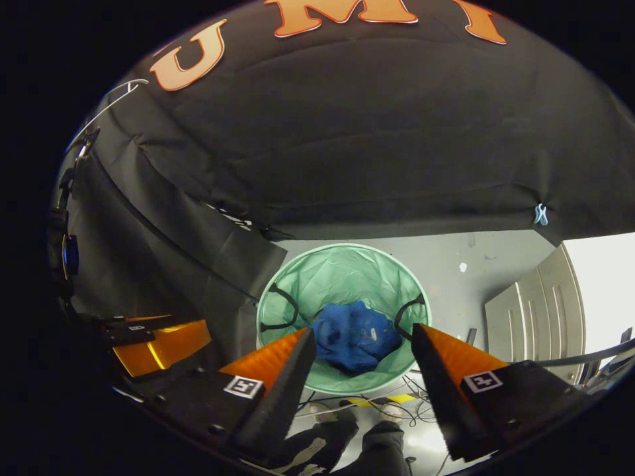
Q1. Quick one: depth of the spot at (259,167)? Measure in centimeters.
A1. Roughly 69.7cm.

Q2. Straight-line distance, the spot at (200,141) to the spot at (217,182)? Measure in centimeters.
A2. Roughly 20.8cm.

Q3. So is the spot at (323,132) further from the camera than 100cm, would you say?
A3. No.

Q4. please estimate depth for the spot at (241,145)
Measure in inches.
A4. Roughly 24.3in.

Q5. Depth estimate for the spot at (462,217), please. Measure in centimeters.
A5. Roughly 80.5cm.

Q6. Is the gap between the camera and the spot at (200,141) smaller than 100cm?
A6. Yes.

